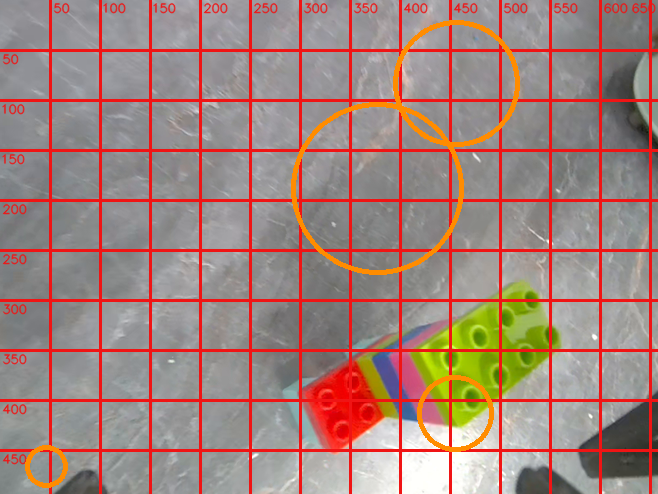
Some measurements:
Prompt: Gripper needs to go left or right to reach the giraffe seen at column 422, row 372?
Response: Right, that's it.

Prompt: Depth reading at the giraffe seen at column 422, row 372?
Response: Roughly 18 cm.

